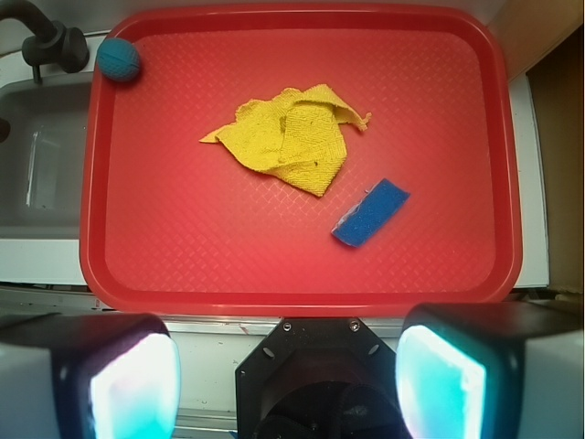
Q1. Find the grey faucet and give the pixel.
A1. (41, 41)

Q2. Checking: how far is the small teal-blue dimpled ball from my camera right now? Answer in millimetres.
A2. Around 301 mm

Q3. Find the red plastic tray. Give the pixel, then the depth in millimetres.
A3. (301, 296), 295 mm

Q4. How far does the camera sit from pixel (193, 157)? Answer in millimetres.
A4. Around 313 mm

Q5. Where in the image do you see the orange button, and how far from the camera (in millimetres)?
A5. No orange button in view

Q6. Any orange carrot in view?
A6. No

